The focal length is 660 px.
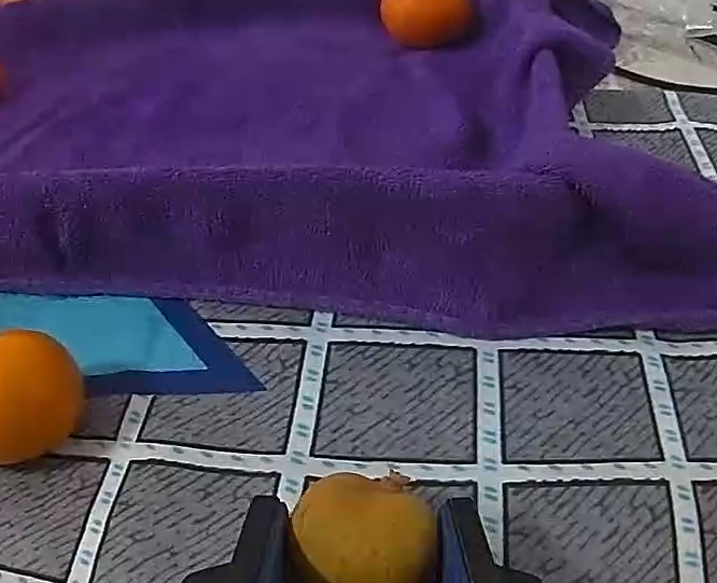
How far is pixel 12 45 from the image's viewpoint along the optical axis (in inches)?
12.94

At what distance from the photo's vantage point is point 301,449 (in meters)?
0.145

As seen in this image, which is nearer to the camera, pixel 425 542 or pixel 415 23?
pixel 425 542

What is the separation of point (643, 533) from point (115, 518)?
112 mm

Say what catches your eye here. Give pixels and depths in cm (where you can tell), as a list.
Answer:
- dull yellow fruit (366, 556): 9.4 cm
- purple towel (242, 155)

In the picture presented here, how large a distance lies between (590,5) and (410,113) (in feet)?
0.427

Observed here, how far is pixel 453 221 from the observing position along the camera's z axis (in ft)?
0.509

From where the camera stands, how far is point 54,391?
139 millimetres

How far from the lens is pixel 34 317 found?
18.2cm

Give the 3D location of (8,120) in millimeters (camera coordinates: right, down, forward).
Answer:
(-164, -84, 275)

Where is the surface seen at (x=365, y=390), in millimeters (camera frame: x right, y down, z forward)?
(2, 23, 156)

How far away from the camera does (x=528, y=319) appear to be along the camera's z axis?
16.3cm

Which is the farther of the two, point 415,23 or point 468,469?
point 415,23

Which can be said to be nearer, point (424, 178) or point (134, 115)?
point (424, 178)

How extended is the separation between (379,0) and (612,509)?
264 mm

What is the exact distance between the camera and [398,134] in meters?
0.229

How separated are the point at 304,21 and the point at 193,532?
26.3 cm

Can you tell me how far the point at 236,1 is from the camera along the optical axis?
0.318 meters
